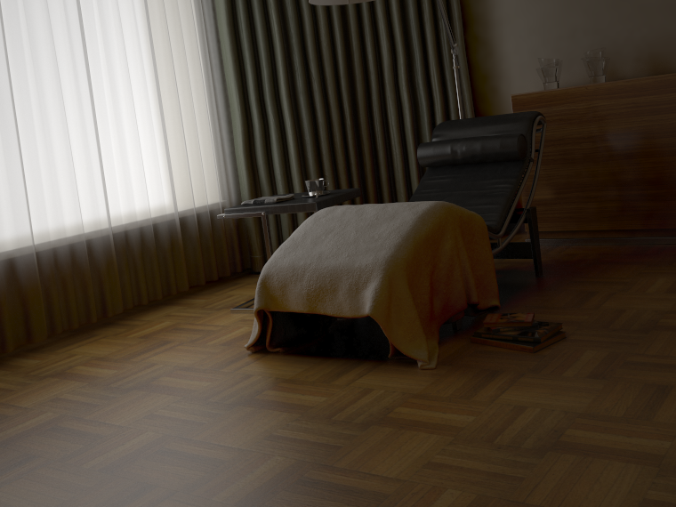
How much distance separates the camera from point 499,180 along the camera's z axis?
3.82 metres

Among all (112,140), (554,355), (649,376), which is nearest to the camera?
(649,376)

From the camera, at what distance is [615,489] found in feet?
5.89

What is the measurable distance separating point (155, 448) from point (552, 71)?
3195 millimetres

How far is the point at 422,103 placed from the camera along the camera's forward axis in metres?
4.87

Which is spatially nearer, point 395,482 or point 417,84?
point 395,482

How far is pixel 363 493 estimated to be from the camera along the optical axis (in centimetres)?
193

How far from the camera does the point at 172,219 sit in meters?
4.37

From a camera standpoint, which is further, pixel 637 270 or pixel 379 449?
pixel 637 270

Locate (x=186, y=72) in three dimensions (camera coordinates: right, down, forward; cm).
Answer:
(-87, -104, 443)

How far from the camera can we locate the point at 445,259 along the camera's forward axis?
120 inches

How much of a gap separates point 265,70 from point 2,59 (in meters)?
1.60

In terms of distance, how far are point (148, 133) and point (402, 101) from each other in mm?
1615

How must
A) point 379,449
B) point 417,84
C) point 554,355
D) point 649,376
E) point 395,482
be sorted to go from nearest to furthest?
point 395,482 < point 379,449 < point 649,376 < point 554,355 < point 417,84

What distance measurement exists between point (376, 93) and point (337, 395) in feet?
8.84

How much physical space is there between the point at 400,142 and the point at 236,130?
1.04m

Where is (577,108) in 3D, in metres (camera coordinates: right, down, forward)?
(1.33, -0.81, 4.33)

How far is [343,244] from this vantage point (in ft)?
9.83

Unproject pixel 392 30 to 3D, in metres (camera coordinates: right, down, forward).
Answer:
(0.34, -1.39, 4.82)

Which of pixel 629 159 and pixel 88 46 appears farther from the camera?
pixel 629 159

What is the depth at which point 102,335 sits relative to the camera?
381cm

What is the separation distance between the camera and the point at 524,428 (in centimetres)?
217

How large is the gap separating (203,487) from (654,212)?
3.08 m
